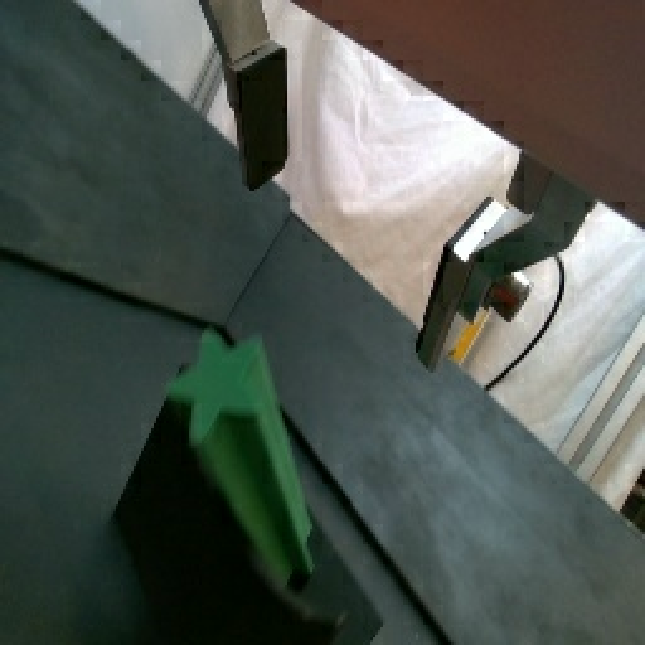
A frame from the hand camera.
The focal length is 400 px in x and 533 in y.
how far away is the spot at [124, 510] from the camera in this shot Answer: 0.210 metres
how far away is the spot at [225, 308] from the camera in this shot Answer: 0.514 metres
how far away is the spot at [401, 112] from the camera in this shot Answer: 0.693 metres
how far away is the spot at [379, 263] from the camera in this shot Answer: 0.649 metres
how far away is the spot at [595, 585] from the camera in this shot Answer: 0.346 metres
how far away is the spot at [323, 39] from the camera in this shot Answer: 0.798 metres
